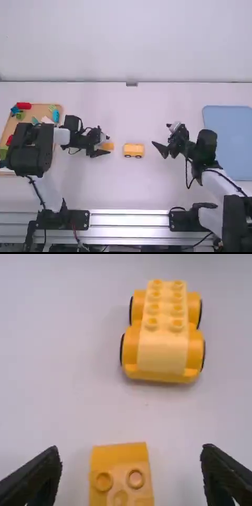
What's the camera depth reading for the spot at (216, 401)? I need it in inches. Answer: 5.9
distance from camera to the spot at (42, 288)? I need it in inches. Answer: 9.8
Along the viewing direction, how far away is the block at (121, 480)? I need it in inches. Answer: 4.1
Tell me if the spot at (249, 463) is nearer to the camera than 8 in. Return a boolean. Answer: true
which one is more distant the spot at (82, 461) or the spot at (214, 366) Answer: spot at (214, 366)
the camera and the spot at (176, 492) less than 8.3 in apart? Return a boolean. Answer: true
